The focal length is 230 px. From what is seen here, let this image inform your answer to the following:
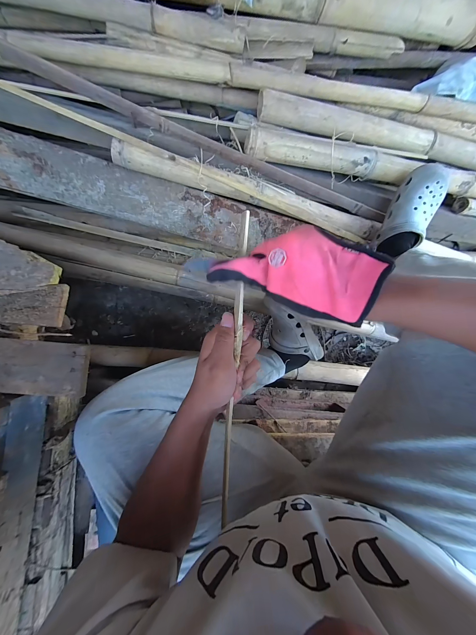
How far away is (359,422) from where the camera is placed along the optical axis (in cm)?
40.3

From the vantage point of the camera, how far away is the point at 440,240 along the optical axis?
820 millimetres

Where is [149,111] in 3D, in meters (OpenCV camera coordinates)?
(-0.184, -0.427, 0.480)

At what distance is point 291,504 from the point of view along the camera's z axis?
264mm

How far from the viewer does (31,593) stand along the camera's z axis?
0.45m

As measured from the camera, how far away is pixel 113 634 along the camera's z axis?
7.39 inches

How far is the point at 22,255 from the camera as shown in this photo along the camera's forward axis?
1.151 ft

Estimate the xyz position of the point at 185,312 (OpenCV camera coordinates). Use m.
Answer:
(-0.195, -0.017, 0.856)

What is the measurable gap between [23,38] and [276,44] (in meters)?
0.54

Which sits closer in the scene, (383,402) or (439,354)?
(439,354)

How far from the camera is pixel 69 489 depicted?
1.772 feet

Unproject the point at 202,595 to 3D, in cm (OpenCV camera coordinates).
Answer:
(-3.1, 24.3, 20.3)

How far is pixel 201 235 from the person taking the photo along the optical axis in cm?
61.8

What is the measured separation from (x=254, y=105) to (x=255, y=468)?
2.600 ft

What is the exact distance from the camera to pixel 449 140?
0.64 meters

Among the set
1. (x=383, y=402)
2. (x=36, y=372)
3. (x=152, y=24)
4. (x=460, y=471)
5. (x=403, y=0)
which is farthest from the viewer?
(x=403, y=0)

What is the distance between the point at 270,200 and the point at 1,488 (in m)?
0.69

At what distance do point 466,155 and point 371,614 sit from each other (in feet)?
3.35

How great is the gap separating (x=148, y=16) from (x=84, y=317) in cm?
77.8

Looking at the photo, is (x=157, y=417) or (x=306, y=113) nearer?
(x=157, y=417)

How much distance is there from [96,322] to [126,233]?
341mm

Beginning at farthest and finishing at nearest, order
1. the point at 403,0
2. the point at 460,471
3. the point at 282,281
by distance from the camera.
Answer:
the point at 403,0
the point at 460,471
the point at 282,281

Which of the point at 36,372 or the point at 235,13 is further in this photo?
the point at 235,13
